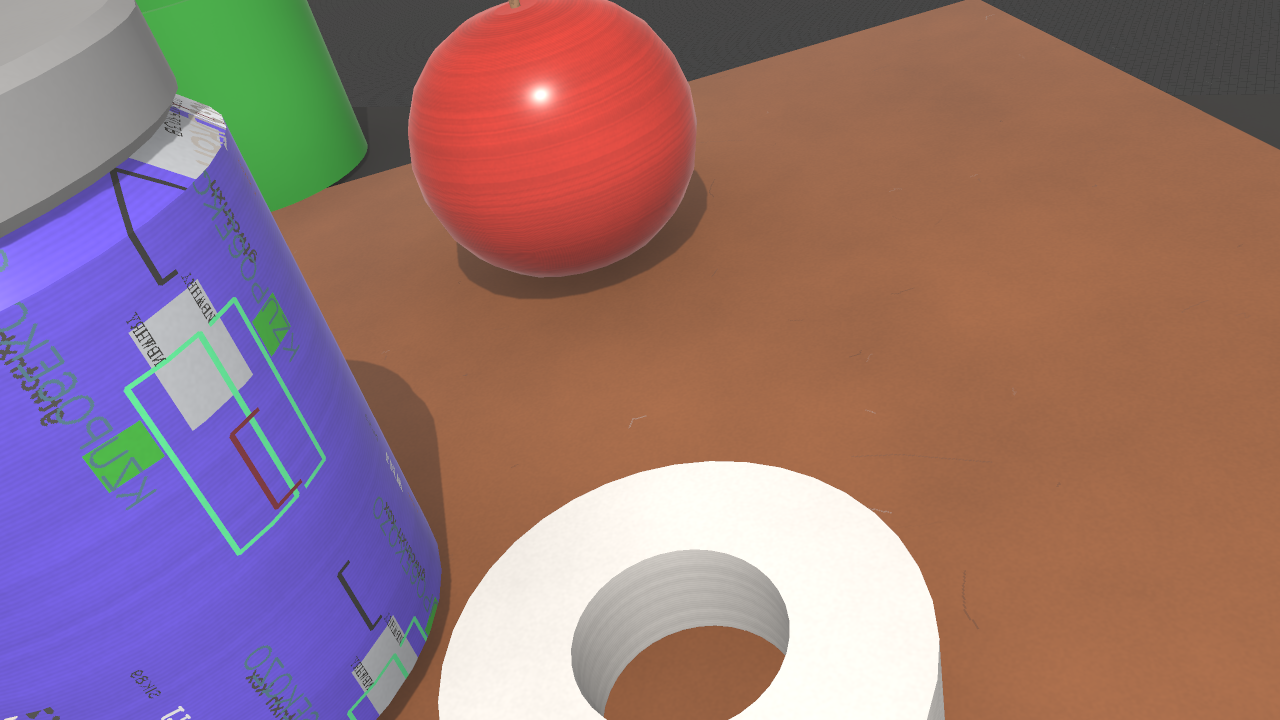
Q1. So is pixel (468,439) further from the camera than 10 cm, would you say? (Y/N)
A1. Y

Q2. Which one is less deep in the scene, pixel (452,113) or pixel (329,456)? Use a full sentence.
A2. Of pixel (452,113) and pixel (329,456), the camera is closer to pixel (329,456).

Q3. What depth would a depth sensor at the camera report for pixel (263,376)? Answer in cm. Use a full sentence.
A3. From the lens, pixel (263,376) is about 12.9 cm away.

